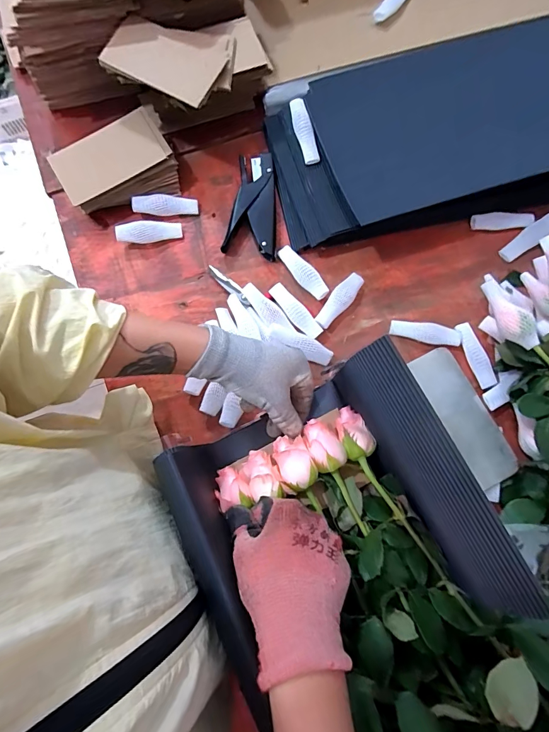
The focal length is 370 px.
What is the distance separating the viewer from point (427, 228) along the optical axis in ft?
1.755

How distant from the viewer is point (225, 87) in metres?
0.478

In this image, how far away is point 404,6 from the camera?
1.932ft

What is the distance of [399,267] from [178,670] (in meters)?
0.498

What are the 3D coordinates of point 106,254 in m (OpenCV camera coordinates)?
(-0.235, -0.156, 0.518)

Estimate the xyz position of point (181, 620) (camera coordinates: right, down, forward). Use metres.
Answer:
(-0.062, 0.170, 0.247)

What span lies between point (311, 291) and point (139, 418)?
270mm

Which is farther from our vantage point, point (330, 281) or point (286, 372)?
point (330, 281)

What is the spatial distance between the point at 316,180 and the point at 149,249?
0.255 metres

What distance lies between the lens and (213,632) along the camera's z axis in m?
0.298

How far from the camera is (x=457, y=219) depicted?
542 mm

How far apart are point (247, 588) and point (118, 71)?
1.932 feet

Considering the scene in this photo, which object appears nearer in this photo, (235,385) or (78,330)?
(78,330)

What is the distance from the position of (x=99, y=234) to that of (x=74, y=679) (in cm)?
51.4

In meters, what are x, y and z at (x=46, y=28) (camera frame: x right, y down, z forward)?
(-0.289, -0.427, 0.469)

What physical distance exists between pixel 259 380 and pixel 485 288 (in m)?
0.288

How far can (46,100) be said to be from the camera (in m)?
0.552

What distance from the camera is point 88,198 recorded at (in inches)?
19.46

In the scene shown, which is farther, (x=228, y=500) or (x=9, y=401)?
(x=228, y=500)

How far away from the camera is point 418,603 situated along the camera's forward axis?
1.031 feet

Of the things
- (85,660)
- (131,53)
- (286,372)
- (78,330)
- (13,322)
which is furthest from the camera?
(131,53)

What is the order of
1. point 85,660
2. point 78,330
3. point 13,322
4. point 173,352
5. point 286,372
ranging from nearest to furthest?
point 85,660
point 13,322
point 78,330
point 173,352
point 286,372

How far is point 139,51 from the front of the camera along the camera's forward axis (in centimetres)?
47.0
